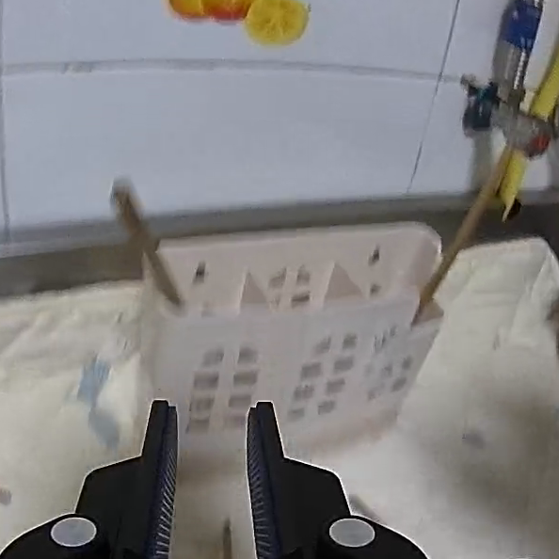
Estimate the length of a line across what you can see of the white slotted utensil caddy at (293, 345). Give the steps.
Real span ≈ 13.9 cm
Edges: (286, 232), (301, 445)
Apparent span = √((301 − 286)² + (445 − 232)²) = 214 px
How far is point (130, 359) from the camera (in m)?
0.410
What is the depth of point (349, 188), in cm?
46.1
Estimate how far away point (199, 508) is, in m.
0.344
